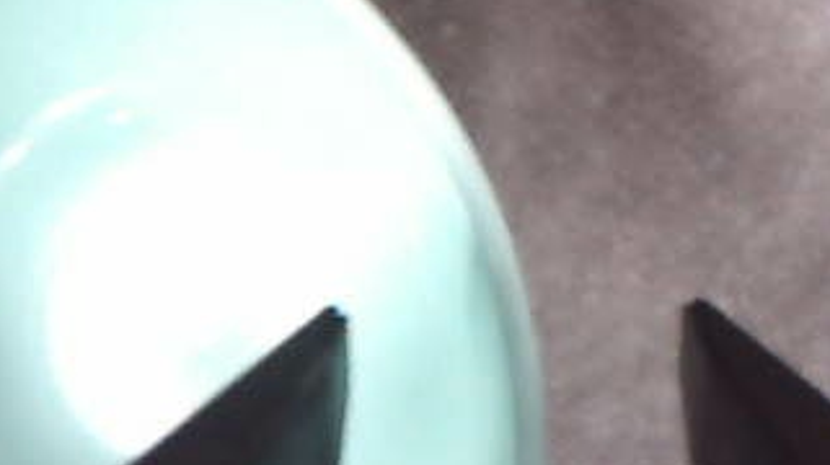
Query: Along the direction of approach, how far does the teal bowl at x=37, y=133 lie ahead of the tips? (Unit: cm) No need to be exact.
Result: Around 5 cm
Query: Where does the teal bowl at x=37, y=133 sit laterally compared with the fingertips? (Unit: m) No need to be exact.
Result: Left: 0.07 m
